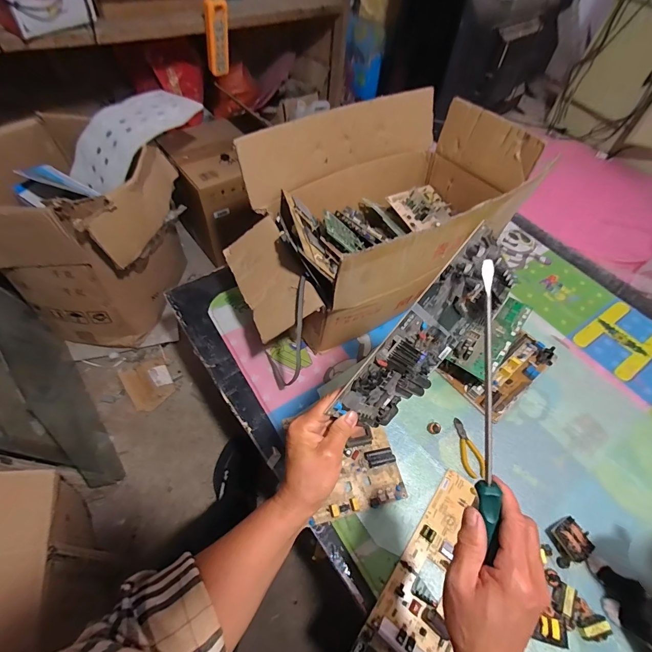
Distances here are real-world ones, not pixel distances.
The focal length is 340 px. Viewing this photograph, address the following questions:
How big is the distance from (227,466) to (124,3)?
1.20 m

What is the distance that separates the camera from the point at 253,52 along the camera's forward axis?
1.31m

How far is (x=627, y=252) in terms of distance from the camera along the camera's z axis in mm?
1045

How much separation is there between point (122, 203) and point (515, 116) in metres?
1.73

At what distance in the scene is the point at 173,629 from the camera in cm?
29.0

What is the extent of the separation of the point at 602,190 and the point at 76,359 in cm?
188.7

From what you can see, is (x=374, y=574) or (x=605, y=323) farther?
(x=605, y=323)

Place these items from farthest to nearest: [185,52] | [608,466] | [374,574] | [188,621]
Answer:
[185,52]
[608,466]
[374,574]
[188,621]

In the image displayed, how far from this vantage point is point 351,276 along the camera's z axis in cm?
51.2

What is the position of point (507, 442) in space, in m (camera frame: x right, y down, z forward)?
(0.340, 0.217, 0.638)

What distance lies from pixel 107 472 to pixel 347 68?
1.55 m

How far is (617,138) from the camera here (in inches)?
53.21

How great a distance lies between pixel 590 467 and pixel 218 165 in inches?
45.54

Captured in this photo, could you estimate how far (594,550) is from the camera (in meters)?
0.54

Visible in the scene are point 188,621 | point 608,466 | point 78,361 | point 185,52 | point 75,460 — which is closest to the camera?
point 188,621

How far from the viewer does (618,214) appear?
118.0cm

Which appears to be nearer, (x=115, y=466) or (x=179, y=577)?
(x=179, y=577)

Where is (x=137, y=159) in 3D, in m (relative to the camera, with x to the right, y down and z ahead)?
(-0.438, -0.388, 0.795)

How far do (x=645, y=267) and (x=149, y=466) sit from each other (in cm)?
141.6

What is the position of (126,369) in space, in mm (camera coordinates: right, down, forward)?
(-573, 124, 982)

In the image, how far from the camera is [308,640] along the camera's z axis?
0.68 m

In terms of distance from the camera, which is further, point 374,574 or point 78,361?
point 78,361

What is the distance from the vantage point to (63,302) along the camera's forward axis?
0.86 metres
